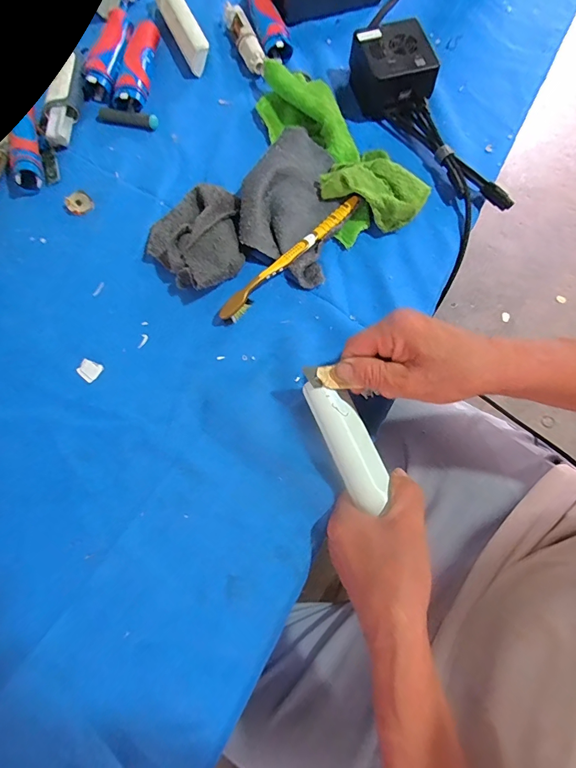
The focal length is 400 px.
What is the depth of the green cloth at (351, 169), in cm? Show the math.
Edges: (263, 62), (416, 216)
True size across the view ≈ 22.8 cm
Size in the image = √((416 − 263)² + (216 − 62)²) = 217 px
Depth = focal length × true size ÷ size in the image = 400 × 22.8 ÷ 217 = 42.0 cm
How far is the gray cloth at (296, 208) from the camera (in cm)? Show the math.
Edges: (301, 128), (271, 261)
True size across the view ≈ 13.8 cm
Size in the image = √((301 − 271)² + (261 − 128)²) = 136 px
Depth = focal length × true size ÷ size in the image = 400 × 13.8 ÷ 136 = 40.6 cm
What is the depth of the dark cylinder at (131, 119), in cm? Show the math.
Edges: (97, 114), (158, 124)
True size across the view ≈ 7.0 cm
Size in the image = √((158 − 97)² + (124 − 114)²) = 62 px
Depth = focal length × true size ÷ size in the image = 400 × 7.0 ÷ 62 = 45.2 cm
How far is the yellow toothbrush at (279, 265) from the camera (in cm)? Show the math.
Edges: (221, 320), (357, 195)
True size across the view ≈ 18.3 cm
Size in the image = √((357 − 221)² + (320 − 195)²) = 185 px
Depth = focal length × true size ÷ size in the image = 400 × 18.3 ÷ 185 = 39.6 cm
